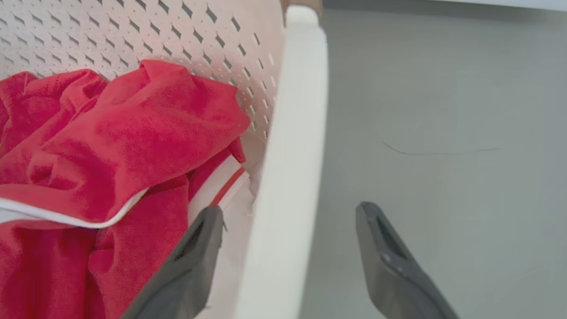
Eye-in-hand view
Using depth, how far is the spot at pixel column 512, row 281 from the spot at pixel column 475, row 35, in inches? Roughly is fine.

6 in

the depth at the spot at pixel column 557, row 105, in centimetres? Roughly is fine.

21 cm

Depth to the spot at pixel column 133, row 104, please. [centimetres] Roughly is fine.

15 cm

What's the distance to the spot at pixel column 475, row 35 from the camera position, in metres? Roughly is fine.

0.23 m

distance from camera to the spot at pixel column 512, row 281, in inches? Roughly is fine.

7 in

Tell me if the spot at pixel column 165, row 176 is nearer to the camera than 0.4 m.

Yep

